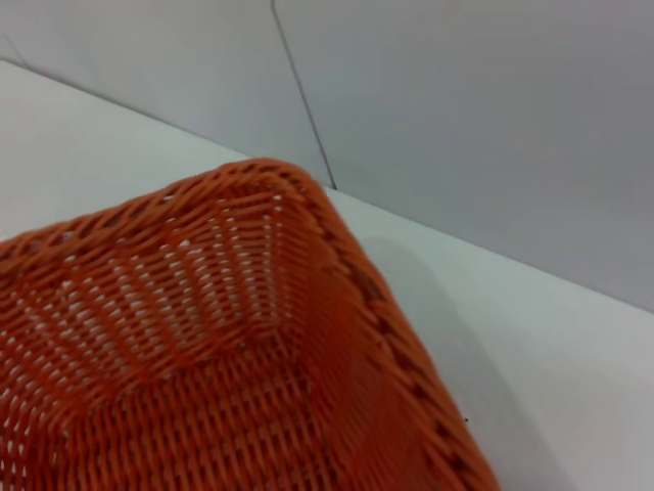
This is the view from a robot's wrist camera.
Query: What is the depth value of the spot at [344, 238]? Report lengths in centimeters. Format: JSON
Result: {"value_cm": 23.0}
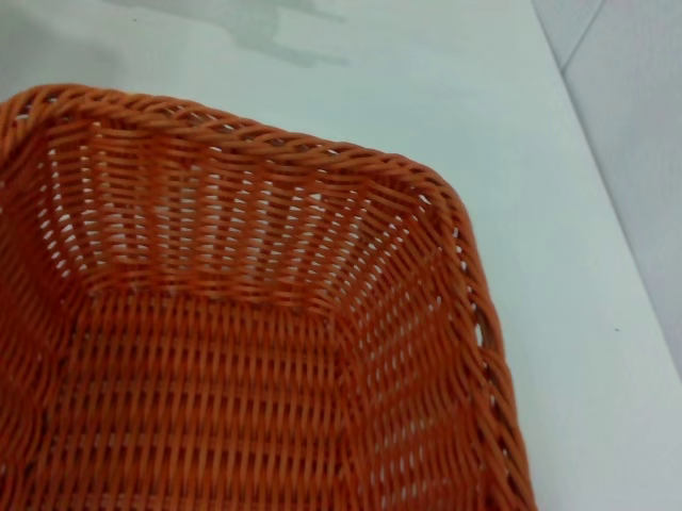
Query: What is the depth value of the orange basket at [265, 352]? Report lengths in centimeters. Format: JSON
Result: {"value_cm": 31.1}
